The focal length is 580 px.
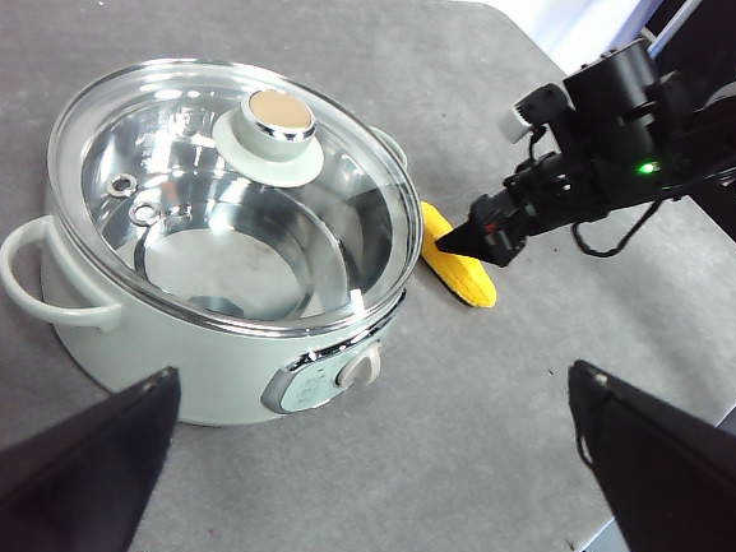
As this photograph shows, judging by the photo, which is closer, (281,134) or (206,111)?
(281,134)

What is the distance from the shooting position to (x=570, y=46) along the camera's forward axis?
1375 mm

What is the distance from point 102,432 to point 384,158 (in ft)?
1.266

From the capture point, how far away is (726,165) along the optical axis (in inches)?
14.82

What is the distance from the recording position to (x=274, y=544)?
0.382m

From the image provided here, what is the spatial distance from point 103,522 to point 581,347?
573mm

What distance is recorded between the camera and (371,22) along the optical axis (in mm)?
876

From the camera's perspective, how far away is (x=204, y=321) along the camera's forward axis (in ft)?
1.006

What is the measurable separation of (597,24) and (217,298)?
50.42 inches

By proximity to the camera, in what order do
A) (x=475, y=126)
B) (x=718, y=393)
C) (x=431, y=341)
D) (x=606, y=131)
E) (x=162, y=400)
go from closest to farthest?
(x=162, y=400) → (x=606, y=131) → (x=431, y=341) → (x=718, y=393) → (x=475, y=126)

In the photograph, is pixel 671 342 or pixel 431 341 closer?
pixel 431 341

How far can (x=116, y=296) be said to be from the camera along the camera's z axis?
31.0 centimetres

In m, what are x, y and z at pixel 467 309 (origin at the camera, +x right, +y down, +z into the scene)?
(0.100, 0.033, 0.579)

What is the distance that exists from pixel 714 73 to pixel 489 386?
143.9cm

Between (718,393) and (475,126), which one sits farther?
(475,126)

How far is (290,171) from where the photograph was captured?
0.355 meters

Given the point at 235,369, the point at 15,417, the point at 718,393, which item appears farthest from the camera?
the point at 718,393

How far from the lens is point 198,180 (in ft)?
1.477

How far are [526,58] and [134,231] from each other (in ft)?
2.684

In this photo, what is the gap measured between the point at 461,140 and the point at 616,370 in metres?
0.348

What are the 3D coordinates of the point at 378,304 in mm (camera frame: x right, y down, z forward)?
(6, 18, 364)

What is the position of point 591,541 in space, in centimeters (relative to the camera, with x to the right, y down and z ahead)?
(18.0, 21.4, 47.1)

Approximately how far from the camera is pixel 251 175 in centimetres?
34.5
